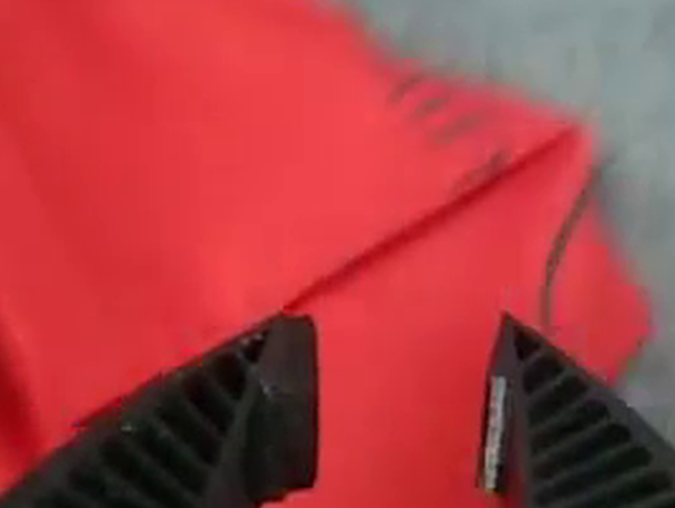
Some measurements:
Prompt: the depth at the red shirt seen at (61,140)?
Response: ~18.9 cm

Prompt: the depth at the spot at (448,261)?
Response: ~20.3 cm

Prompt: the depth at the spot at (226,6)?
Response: ~19.9 cm

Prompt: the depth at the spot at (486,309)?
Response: ~20.7 cm

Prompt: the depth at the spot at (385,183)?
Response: ~19.9 cm

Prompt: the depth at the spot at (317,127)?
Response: ~20.0 cm

